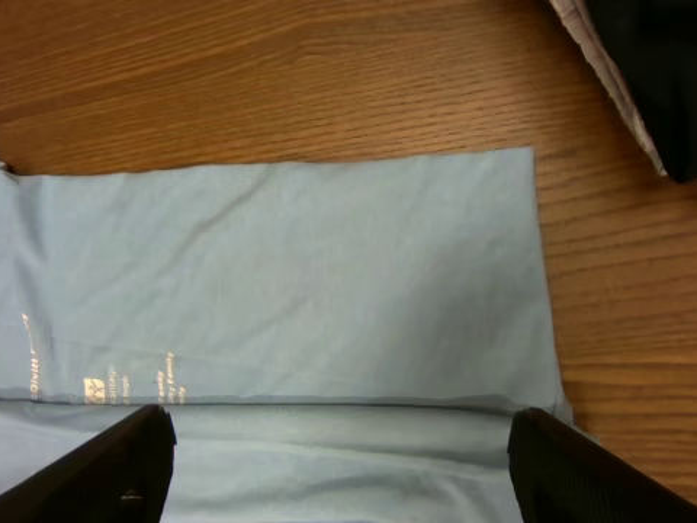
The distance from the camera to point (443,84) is 28cm.
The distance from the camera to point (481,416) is 28cm.
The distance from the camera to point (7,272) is 35cm.
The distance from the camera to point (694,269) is 25cm.
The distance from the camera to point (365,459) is 30cm.
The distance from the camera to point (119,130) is 33cm.
